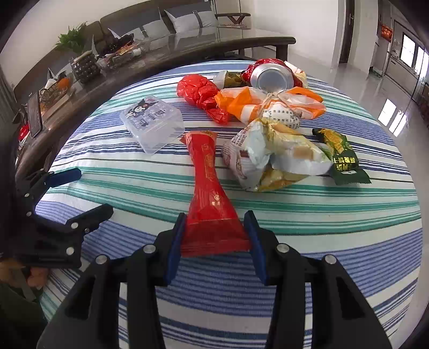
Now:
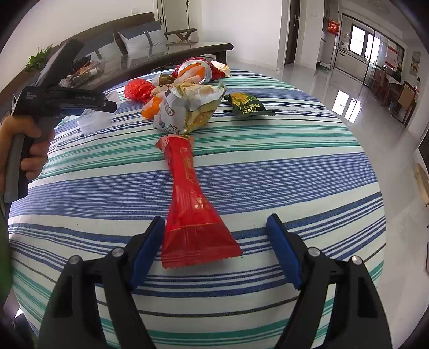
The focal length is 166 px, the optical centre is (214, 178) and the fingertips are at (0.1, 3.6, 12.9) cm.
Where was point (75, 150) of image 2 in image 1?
[111, 169]
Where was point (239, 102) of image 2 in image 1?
[333, 149]
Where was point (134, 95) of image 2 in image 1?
[192, 99]
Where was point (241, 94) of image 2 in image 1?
[334, 135]
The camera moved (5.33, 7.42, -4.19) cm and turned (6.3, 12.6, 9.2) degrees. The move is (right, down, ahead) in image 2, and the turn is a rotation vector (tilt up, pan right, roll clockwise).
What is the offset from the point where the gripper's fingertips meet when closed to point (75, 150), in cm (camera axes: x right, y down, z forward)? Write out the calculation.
Same point in image 1: (111, 169)
Lens distortion: too large to triangulate
Estimated depth ~ 18.9 cm
Right of the camera ~ -21.8 cm
Down from the camera ~ -4.4 cm
Offset = (right, down, depth) - fingertips = (-21.8, -4.4, 18.9) - (0.1, 3.6, 12.9) = (-21.9, -8.0, 6.0) cm
Between the fingers? no
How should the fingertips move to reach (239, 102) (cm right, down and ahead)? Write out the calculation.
Same point in image 1: (333, 149)
Lens distortion: noticeable, but triangulation still works here
Corrected for the turn = (333, 149) rotated by (-6.3, -12.6, -9.2) degrees = (279, 156)
Parallax in y = 156 - 102 = 54 px
Pixels from centre = 156 - 178 = -22 px
Depth = (focal length * move down - pixels from centre * move ahead) / parallax = (166 * 7.42 - (-22) * (-4.19)) / 54 = (1231.72 - 92.18) / 54 = 1139.54 / 54 = 21.1 cm
Right of the camera ~ 3.6 cm
Down from the camera ~ -10.4 cm
Offset = (right, down, depth) - fingertips = (3.6, -10.4, 21.1) - (0.1, 3.6, 12.9) = (3.5, -14.0, 8.2) cm
Between the fingers? no
